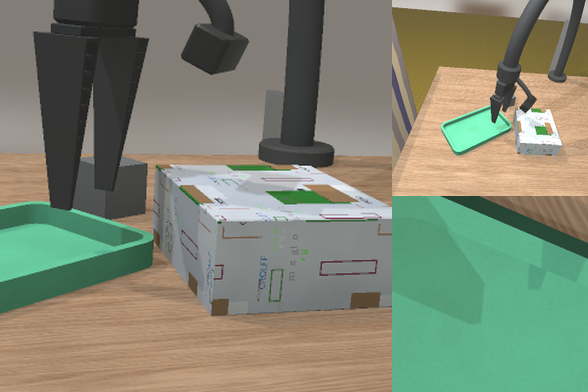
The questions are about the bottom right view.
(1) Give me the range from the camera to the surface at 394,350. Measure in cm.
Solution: 15.4 cm
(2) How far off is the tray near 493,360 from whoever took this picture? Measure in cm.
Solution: 16.1 cm
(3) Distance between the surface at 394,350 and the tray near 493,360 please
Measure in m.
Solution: 0.031 m
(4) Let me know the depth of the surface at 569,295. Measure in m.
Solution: 0.154 m
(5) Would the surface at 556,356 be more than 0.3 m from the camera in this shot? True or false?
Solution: False
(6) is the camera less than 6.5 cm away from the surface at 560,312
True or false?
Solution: False
